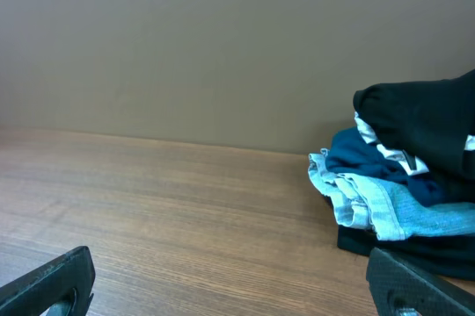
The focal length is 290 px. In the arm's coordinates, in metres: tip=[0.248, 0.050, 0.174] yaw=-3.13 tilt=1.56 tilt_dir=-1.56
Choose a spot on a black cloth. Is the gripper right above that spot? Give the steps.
Black cloth: at (424, 114)
Going straight down, the gripper lands: below the image
Error right in the image ≈ 0.235 m
Error up in the image ≈ 0.278 m
Image right, in the arm's axes = (cos(yaw), sin(yaw)) = (cos(-3.13), sin(-3.13)) = (-1.000, -0.012)
Image up, in the arm's axes = (-sin(yaw), cos(yaw)) = (0.012, -1.000)
Move = error right × image right + error up × image up = 0.235 × (-1.000, -0.012) + 0.278 × (0.012, -1.000) = (-0.232, -0.281) m
New position = tip + move = (0.248, 0.050) + (-0.232, -0.281) = (0.016, -0.231) m
Length of the move = √((-0.232)² + (-0.281)²) = 0.364 m
Lined up (within 0.02 m)? 0.364 ≥ 0.02, so no
